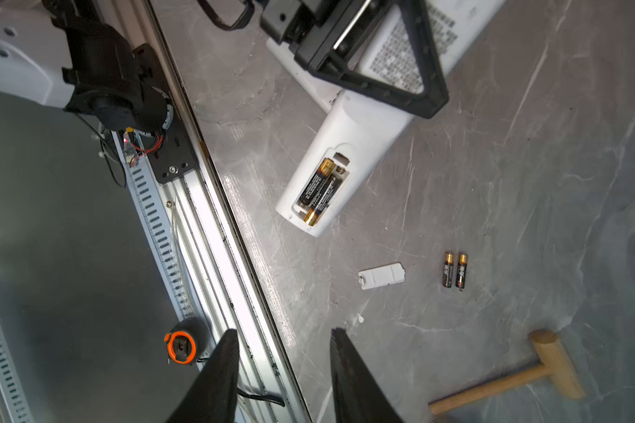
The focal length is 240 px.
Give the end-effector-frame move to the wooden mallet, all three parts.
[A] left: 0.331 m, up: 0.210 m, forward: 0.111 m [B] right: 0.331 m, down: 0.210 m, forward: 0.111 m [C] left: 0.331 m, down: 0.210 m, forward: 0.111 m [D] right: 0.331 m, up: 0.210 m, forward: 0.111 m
B
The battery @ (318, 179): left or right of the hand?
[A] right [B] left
A
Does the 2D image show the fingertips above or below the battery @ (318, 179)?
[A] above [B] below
B
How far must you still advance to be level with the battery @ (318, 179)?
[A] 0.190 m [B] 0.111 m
B
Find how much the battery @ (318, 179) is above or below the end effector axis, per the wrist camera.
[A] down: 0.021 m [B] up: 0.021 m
B
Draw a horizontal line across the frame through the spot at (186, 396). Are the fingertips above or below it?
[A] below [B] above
B
